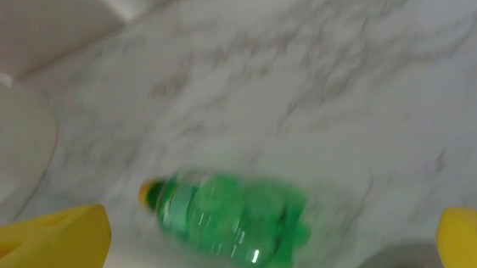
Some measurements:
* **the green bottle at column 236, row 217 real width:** 2 inches.
